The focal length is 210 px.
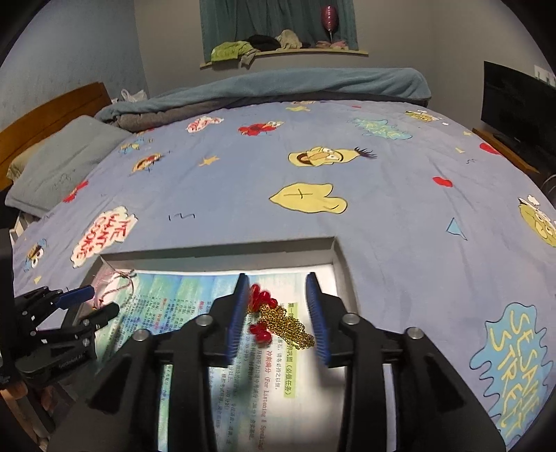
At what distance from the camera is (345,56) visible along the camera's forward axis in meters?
1.454

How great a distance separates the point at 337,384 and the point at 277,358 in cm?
4.8

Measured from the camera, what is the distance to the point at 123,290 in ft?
0.662

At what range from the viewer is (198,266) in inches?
7.94

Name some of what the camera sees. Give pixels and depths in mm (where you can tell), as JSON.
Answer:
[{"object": "grey pillow", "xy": [65, 160]}, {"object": "bracelet cord", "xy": [118, 283]}, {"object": "black screen", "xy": [517, 101]}, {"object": "box", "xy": [333, 253], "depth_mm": 175}]

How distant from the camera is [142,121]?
858 millimetres

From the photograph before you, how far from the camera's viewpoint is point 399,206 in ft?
0.778

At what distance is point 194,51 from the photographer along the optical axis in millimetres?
1437

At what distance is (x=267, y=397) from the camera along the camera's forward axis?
114mm

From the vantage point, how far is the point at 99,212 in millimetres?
356

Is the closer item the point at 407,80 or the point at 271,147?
the point at 271,147

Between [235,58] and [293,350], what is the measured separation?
2.160m

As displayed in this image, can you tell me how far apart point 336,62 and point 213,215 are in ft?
6.825

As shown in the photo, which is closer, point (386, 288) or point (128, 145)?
point (386, 288)

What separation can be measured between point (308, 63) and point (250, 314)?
2.149 m

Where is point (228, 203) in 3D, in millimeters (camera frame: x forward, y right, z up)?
(296, -67, 34)

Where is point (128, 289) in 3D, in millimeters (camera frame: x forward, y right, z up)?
(202, -174, -74)

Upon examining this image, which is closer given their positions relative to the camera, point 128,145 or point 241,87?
point 128,145
